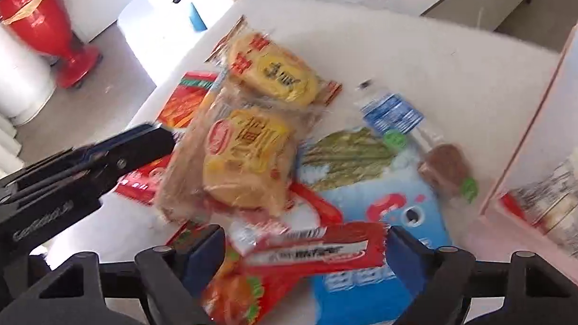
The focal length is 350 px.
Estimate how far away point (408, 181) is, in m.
0.221
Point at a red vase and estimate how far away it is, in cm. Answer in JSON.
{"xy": [39, 18], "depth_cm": 100.9}
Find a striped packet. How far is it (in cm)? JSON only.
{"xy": [560, 208], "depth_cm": 18.3}
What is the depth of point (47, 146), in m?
1.168
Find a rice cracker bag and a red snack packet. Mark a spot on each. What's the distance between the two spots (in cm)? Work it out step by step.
Rice cracker bag: at (271, 70), depth: about 26.5 cm
Red snack packet: at (319, 250), depth: about 19.2 cm
Offset across the image: about 12.1 cm
Depth offset = 26.5 - 19.2 = 7.3 cm
Straight-line distance = sqrt(offset across the image^2 + depth offset^2) = sqrt(12.1^2 + 7.3^2) = 14.1 cm
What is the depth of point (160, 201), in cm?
22.4
